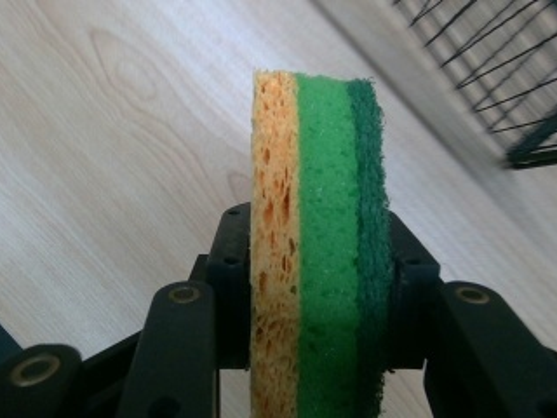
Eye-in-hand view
Say the depth of the point at [514, 296]. Roughly is fine.
=> About 19 cm from the camera.
Say the depth of the point at [430, 182]. Roughly is fine.
=> Roughly 18 cm.
What is the Euclidean distance between the point at [430, 182] and the point at [375, 300]? Roughly is fine.
=> roughly 13 cm
